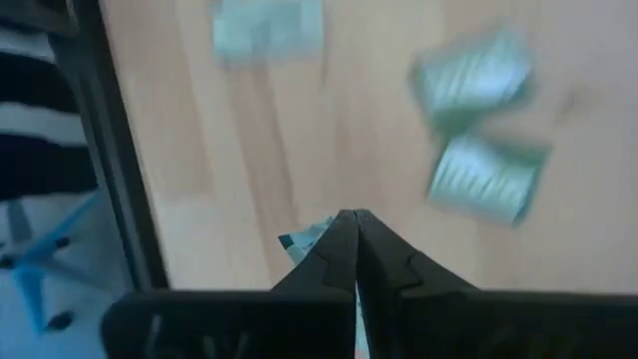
the green sachet near x=488, y=170 real width:
49 mm.
the green sachet near x=488, y=170 distance to camera:
160 mm.
